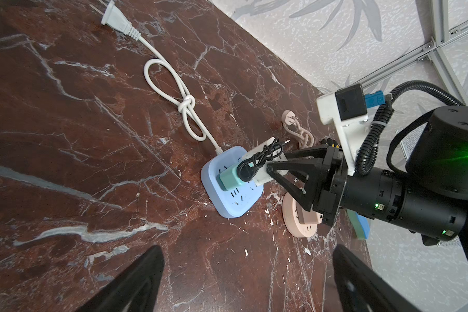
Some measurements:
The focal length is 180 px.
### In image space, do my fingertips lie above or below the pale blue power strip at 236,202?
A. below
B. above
A

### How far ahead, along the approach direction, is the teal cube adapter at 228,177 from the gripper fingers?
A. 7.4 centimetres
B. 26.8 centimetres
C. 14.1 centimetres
C

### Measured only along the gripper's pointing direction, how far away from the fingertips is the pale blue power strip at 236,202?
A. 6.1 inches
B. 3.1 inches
A

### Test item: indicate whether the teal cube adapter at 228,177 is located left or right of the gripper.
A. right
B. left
B

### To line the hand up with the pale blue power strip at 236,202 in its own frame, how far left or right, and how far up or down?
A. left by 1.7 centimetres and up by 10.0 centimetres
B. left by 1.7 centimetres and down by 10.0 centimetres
B

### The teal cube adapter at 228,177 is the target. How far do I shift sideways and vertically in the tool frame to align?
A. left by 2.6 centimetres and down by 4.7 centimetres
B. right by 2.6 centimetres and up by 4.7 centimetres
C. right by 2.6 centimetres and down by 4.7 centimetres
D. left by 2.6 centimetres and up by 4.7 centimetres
A

